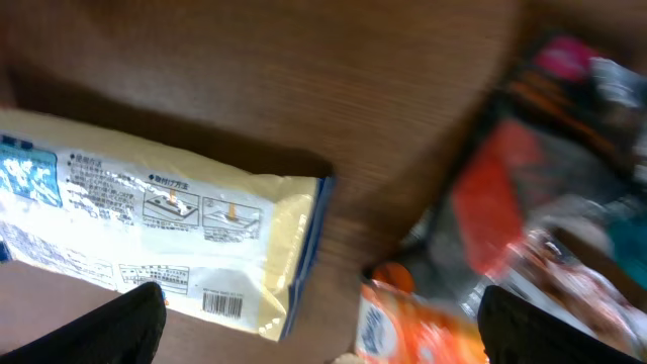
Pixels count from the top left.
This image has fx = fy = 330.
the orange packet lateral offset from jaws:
45 mm right.
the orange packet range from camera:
165 mm.
